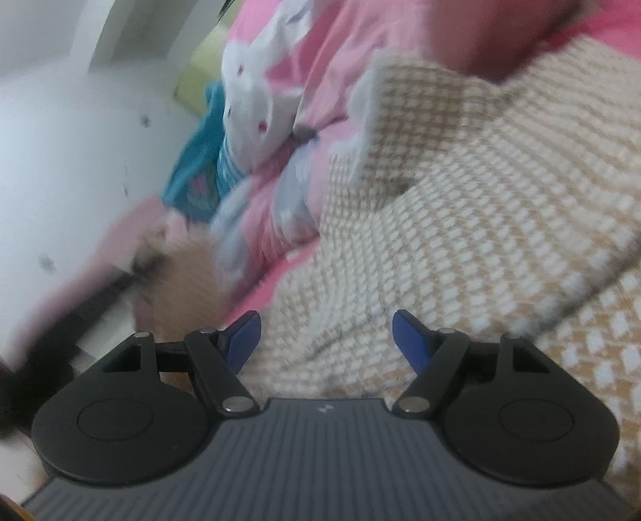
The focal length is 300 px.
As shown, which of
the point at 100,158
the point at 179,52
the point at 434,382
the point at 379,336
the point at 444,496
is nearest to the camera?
the point at 444,496

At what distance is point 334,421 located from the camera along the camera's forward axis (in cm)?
5.3

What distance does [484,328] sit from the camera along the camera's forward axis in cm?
11.2

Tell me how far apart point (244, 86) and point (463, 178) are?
519 mm

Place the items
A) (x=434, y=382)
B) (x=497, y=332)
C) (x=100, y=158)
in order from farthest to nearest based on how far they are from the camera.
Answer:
(x=100, y=158) → (x=497, y=332) → (x=434, y=382)

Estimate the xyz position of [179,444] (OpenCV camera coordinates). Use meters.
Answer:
(-0.027, 0.035, 0.042)

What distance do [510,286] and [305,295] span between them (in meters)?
0.22

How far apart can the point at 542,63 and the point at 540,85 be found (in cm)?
2.9

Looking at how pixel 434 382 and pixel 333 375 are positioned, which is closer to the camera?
pixel 434 382

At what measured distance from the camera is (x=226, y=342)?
0.09m

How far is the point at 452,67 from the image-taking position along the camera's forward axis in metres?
0.20

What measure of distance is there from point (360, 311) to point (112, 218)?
151.0 cm

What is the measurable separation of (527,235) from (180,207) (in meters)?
0.81

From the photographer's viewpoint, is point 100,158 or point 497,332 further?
point 100,158

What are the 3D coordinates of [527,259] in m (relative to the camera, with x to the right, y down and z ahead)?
(0.091, 0.002, 0.113)

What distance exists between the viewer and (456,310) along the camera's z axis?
0.440 feet

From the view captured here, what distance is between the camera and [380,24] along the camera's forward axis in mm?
278

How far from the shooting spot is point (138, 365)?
75mm

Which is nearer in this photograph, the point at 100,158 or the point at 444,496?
the point at 444,496

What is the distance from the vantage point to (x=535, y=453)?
36 millimetres

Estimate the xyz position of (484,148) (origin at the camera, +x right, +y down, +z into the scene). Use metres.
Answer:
(0.120, -0.080, 0.194)

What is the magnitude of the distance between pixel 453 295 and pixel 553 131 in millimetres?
127

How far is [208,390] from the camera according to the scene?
2.41 inches
